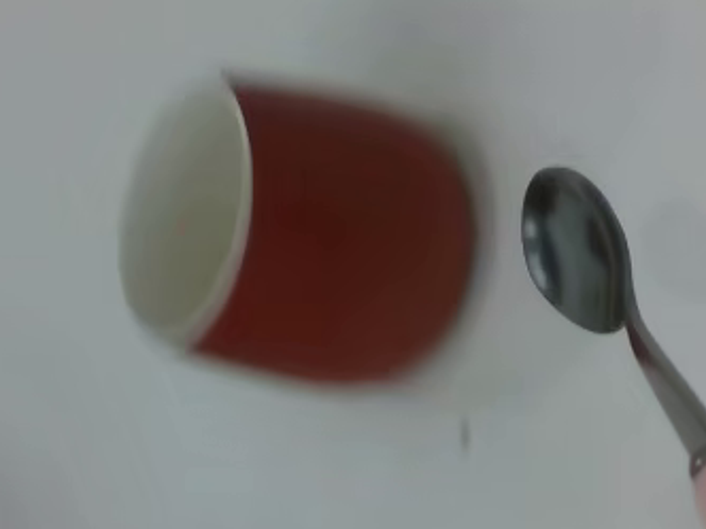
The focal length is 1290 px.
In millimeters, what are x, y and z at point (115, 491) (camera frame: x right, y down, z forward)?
(-105, 101, 567)

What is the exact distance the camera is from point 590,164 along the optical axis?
0.375 m

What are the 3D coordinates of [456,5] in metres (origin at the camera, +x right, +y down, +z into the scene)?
(0.033, -0.084, 0.429)

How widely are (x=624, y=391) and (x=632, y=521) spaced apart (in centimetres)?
3.5

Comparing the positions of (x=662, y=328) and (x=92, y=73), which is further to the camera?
(x=92, y=73)

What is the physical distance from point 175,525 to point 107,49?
23.8 centimetres

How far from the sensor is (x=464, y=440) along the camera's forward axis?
0.399 m

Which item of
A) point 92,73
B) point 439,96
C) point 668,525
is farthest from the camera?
point 92,73

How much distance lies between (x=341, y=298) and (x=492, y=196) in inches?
2.41

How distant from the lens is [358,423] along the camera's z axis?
44.1 centimetres

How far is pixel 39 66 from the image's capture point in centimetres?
68.8

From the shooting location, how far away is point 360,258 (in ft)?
1.241

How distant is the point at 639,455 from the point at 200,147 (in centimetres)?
15.1

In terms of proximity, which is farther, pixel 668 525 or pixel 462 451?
pixel 462 451

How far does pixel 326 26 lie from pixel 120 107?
0.521ft

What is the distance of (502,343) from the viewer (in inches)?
15.46

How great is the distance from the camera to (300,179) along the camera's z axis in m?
0.363

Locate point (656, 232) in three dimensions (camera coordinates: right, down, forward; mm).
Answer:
(81, -8, 354)

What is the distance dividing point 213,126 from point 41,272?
12.22 inches

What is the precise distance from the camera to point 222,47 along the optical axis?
1.783 ft

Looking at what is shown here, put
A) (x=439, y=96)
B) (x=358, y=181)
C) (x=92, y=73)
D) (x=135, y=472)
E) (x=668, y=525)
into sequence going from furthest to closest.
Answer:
(x=92, y=73)
(x=135, y=472)
(x=439, y=96)
(x=358, y=181)
(x=668, y=525)

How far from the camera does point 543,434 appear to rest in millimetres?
375

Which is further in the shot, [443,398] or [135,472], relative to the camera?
[135,472]
